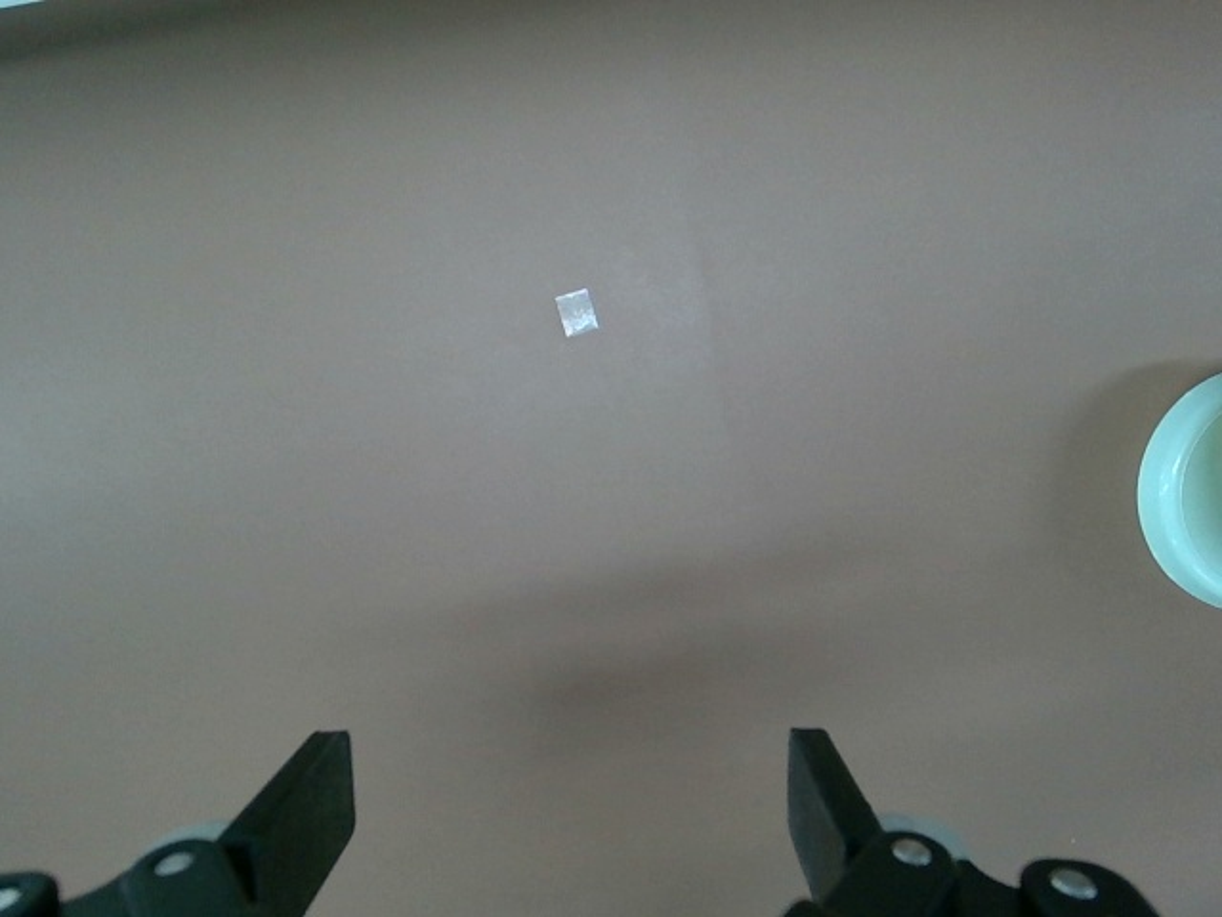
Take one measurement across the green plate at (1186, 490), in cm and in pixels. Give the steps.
Physical size ~ 13.5 cm
Edge pixels: (1179, 398), (1179, 585)
Size in pixels = 585 - 398 = 187 px
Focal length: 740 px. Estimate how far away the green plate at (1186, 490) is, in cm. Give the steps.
Distance = focal length * physical size / size in pixels = 740 * 13.5 / 187 = 53.4 cm
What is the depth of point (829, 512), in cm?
53.4
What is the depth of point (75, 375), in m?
0.54
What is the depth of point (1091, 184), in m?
0.52
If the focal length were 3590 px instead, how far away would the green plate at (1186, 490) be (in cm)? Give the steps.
Distance = focal length * physical size / size in pixels = 3590 * 13.5 / 187 = 259.2 cm
